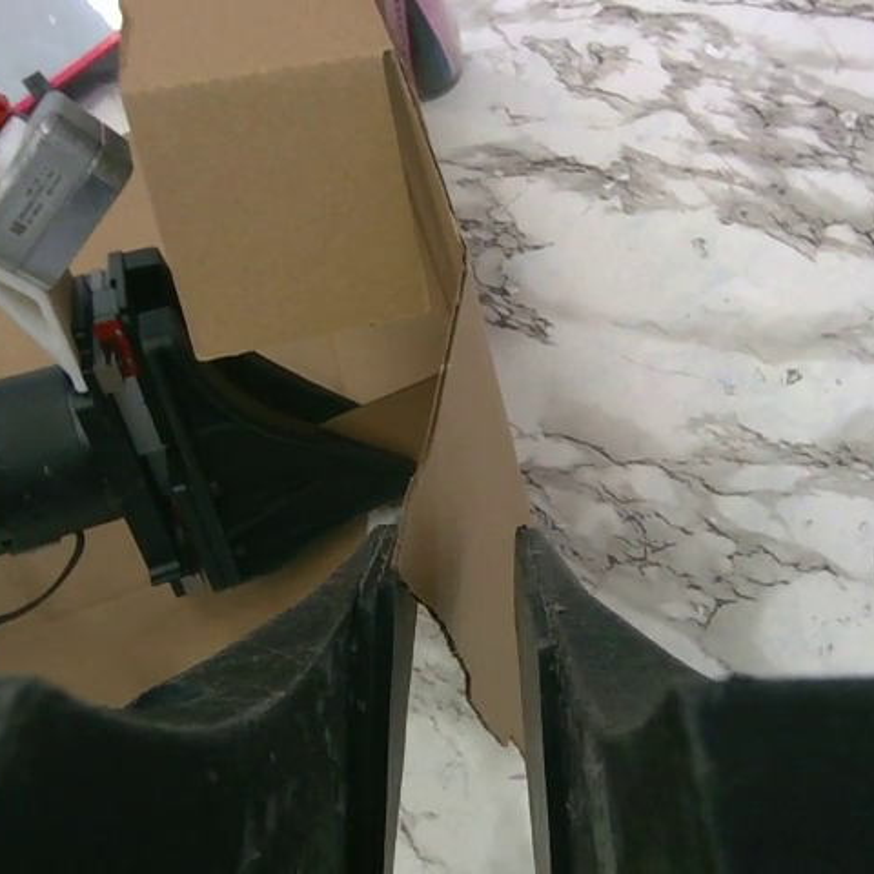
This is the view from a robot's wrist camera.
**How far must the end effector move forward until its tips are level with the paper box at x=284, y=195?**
About 2.8in along the axis.

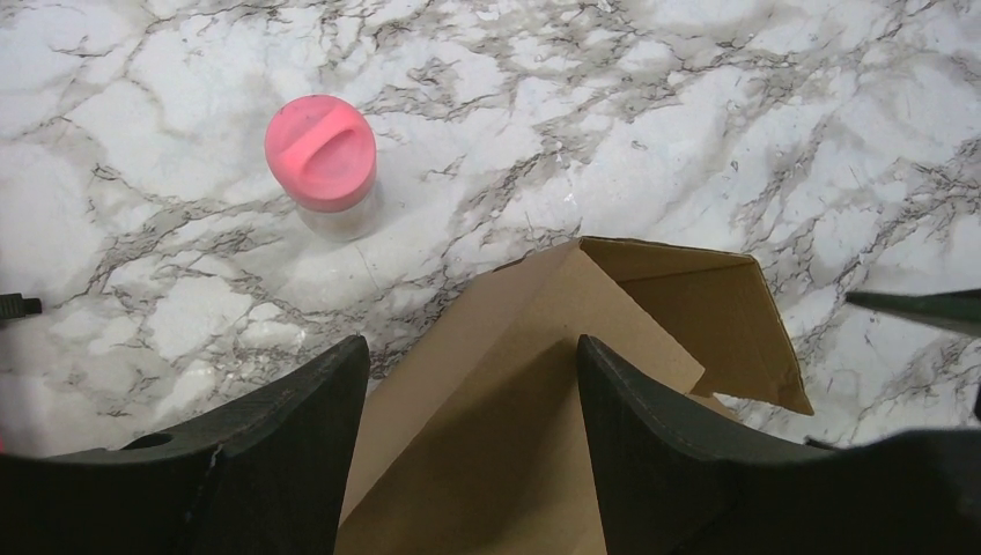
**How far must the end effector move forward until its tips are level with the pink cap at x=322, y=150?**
About 3.1in along the axis.

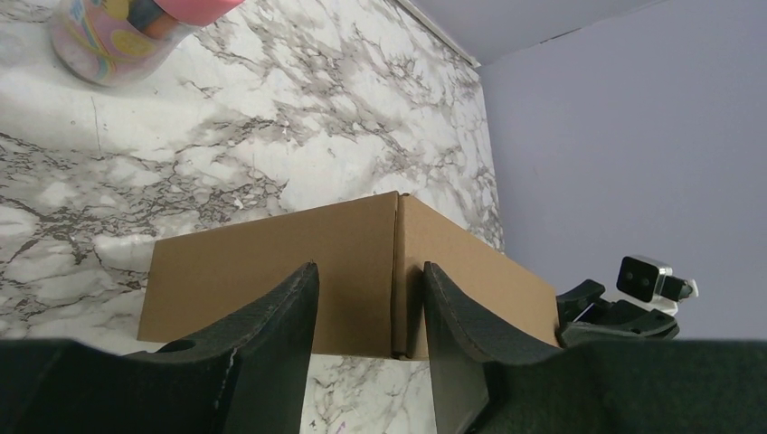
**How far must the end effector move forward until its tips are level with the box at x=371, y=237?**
About 0.3in along the axis.

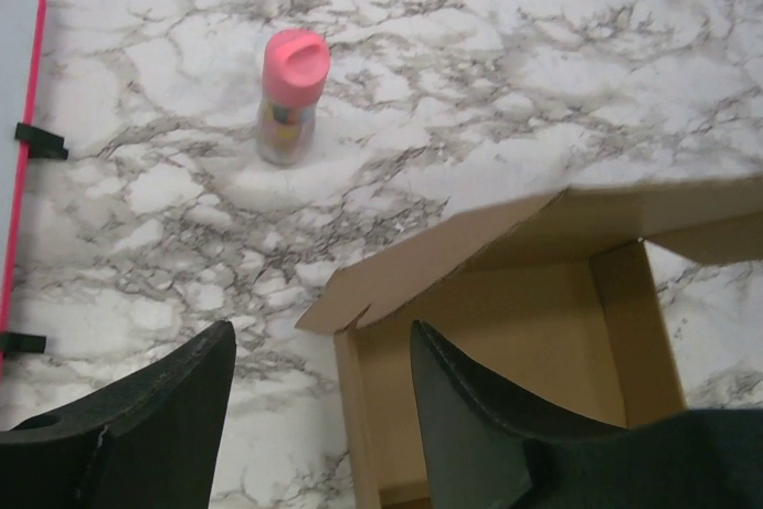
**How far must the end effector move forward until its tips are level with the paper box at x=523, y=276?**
About 7.6in along the axis.

